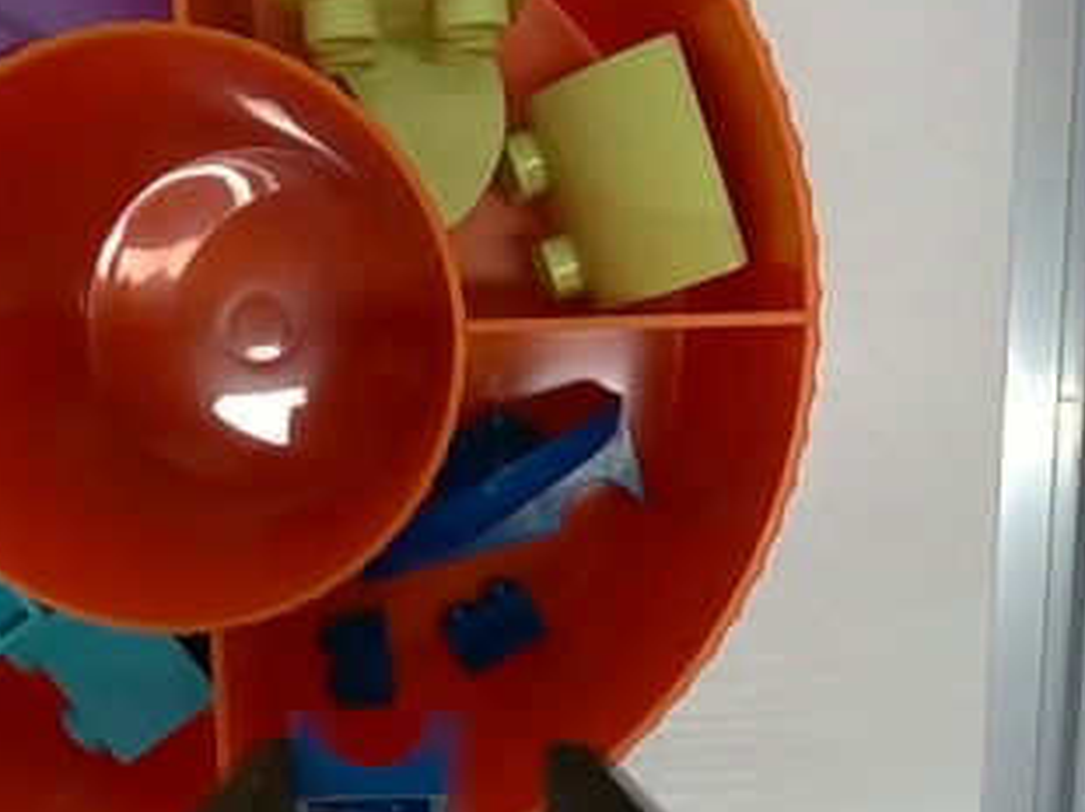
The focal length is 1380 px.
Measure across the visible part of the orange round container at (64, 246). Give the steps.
Physical size ≈ 6.1 cm
Edges: (162, 26), (162, 628)
Size in pixels = 628 - 26 = 602 px
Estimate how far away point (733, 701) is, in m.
0.270
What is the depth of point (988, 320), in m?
0.257
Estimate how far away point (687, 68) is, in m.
0.180
